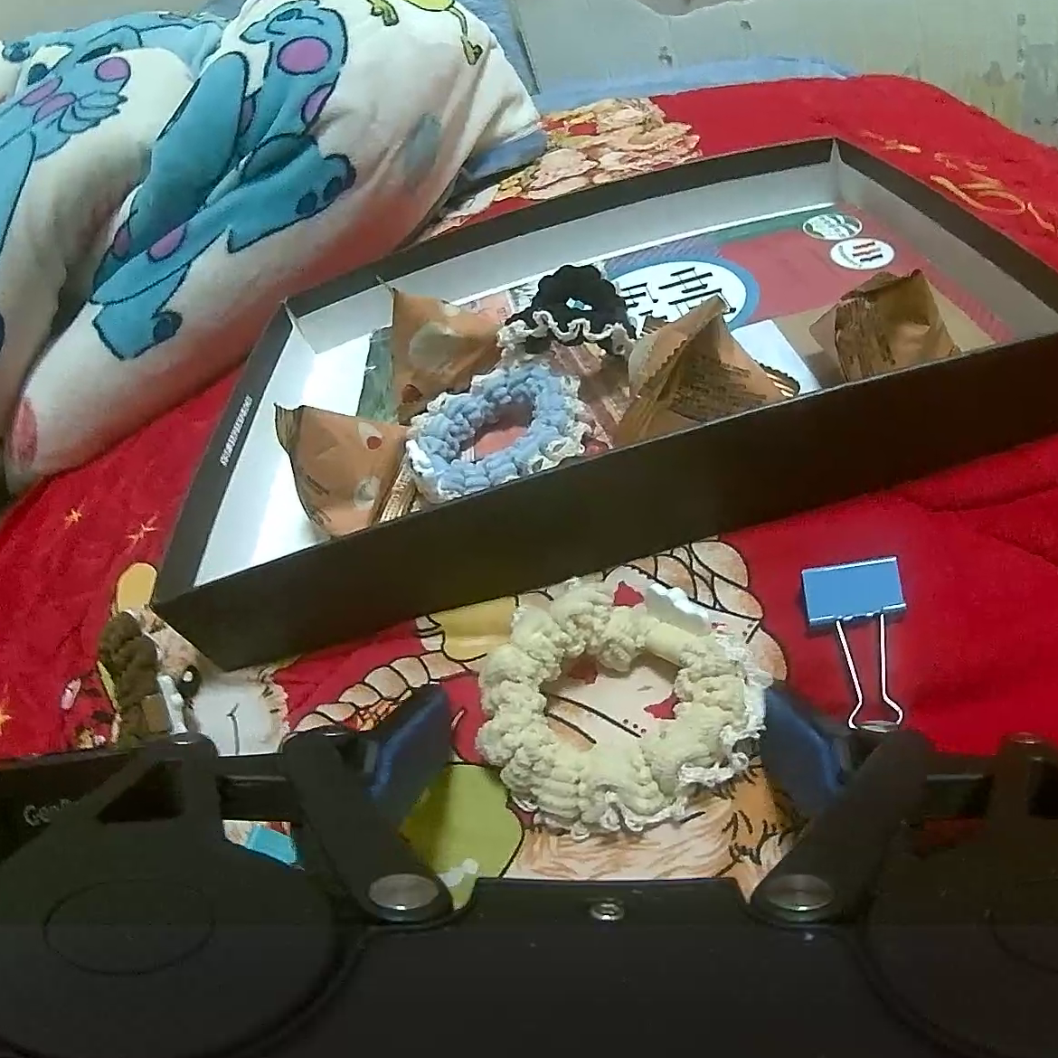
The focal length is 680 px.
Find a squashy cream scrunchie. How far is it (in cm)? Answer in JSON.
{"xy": [610, 785], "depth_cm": 13.4}
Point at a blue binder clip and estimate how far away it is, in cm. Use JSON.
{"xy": [846, 593], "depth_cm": 15.8}
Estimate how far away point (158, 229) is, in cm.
32.4
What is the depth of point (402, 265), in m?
0.317
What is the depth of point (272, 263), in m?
0.339
